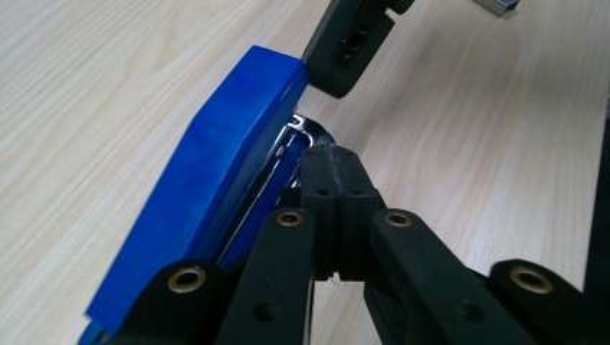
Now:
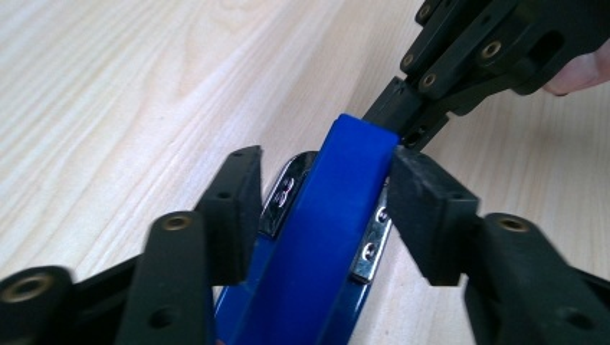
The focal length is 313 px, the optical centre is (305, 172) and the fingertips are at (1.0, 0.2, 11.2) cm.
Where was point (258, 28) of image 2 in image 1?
[234, 10]
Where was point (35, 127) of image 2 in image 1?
[37, 96]
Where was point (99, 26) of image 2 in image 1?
[101, 18]
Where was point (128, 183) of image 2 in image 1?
[102, 138]
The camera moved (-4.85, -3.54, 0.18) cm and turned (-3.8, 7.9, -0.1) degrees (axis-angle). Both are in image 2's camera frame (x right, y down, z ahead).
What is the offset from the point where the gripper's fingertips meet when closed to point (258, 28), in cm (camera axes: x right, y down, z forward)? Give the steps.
Match in image 1: (234, 10)
Lens distortion: small
Without the rotation = (234, 10) rotated by (3.8, -7.9, 0.1) degrees = (183, -25)
Disparity in x = 183 - 258 = -75 px
Pixels from centre = 183 - 305 = -122 px
Depth = (focal length * move right - pixels from centre * move ahead) / disparity = (313 * (-4.85) - (-122) * 0.18) / (-75) = (-1518.05 - (-21.96)) / (-75) = -1496.09 / (-75) = 19.9 cm
Right of the camera = (x - centre x) * depth / focal length = (258 - 305) * 19.9 / 313 = -3.0 cm
Down from the camera = (y - centre y) * depth / focal length = (28 - 172) * 19.9 / 313 = -9.2 cm
Offset = (right, down, depth) - fingertips = (-3.0, -9.2, 19.9) - (1.0, 0.2, 11.2) = (-4.0, -9.4, 8.7) cm
Between the fingers? no
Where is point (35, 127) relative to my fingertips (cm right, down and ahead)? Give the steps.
Match in image 1: (37, 96)
Lens distortion: small
Without the rotation = (37, 96) rotated by (3.8, -7.9, 0.1) degrees = (-55, 60)
Disparity in x = -55 - 35 = -90 px
Pixels from centre = -55 - 305 = -360 px
Depth = (focal length * move right - pixels from centre * move ahead) / disparity = (313 * (-4.85) - (-360) * 0.18) / (-90) = (-1518.05 - (-64.8)) / (-90) = -1453.25 / (-90) = 16.1 cm
Right of the camera = (x - centre x) * depth / focal length = (35 - 305) * 16.1 / 313 = -13.9 cm
Down from the camera = (y - centre y) * depth / focal length = (127 - 172) * 16.1 / 313 = -2.3 cm
Offset = (right, down, depth) - fingertips = (-13.9, -2.3, 16.1) - (1.0, 0.2, 11.2) = (-14.9, -2.5, 4.9) cm
Between the fingers? no
